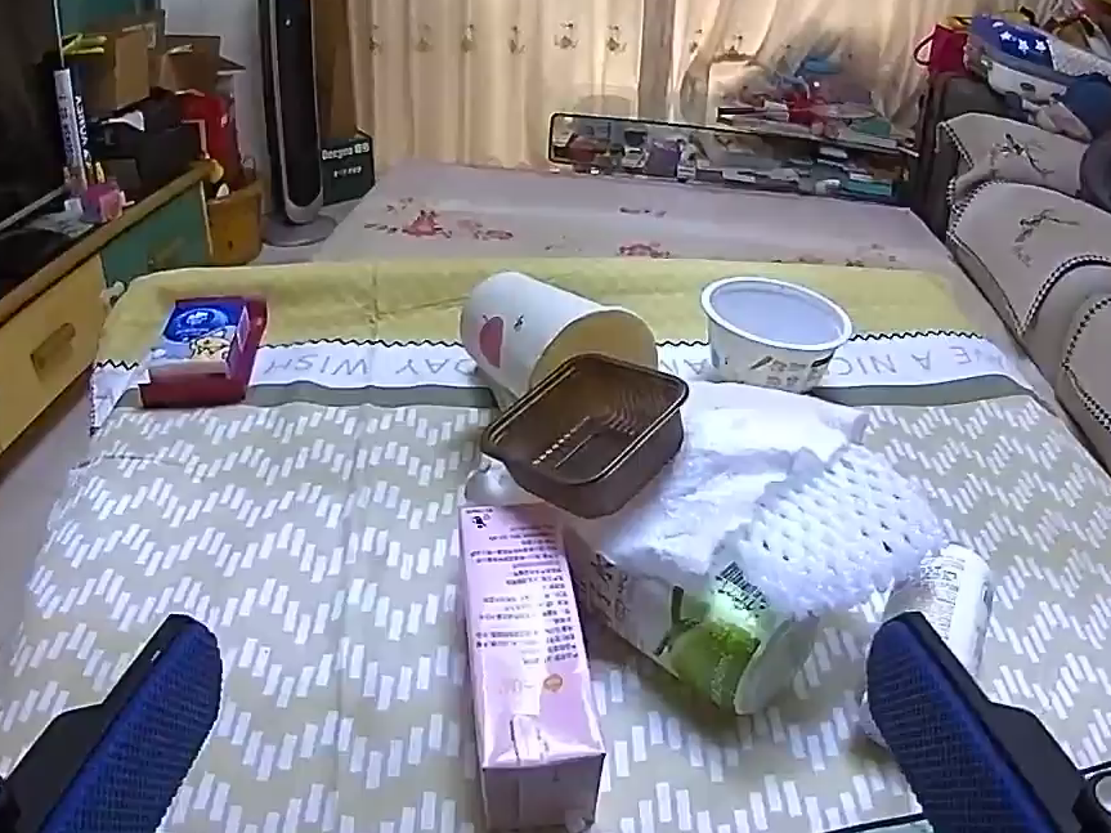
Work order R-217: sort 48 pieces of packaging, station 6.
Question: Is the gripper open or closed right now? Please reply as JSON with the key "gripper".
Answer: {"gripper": "open"}

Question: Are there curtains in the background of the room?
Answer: Yes, there are light-coloured curtains at the back of the room.

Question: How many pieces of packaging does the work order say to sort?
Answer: 48 pieces

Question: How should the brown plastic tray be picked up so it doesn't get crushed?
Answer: Gently, by its rim

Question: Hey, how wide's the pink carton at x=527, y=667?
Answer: 3.9cm, roughly.

